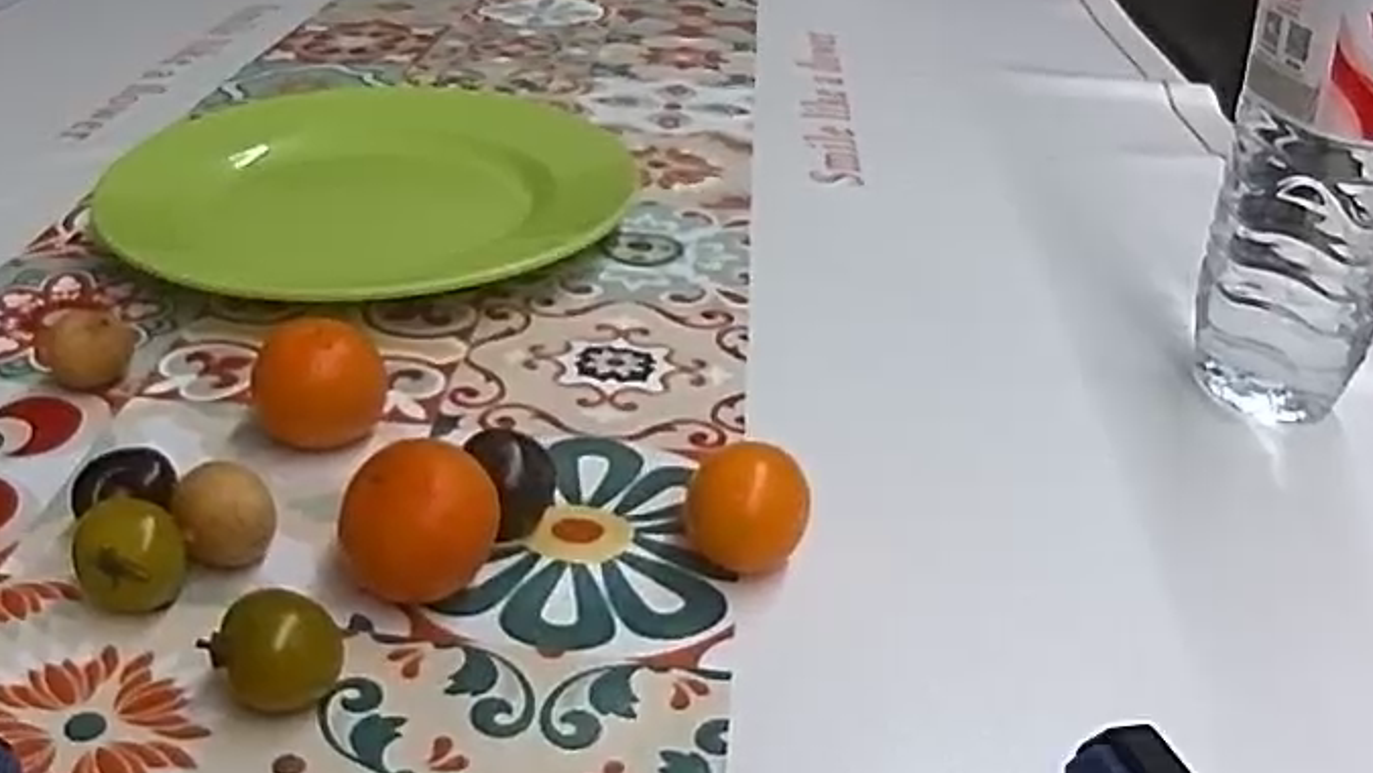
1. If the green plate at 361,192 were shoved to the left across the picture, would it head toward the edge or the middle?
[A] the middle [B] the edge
B
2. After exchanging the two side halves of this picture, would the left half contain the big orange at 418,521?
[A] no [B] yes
A
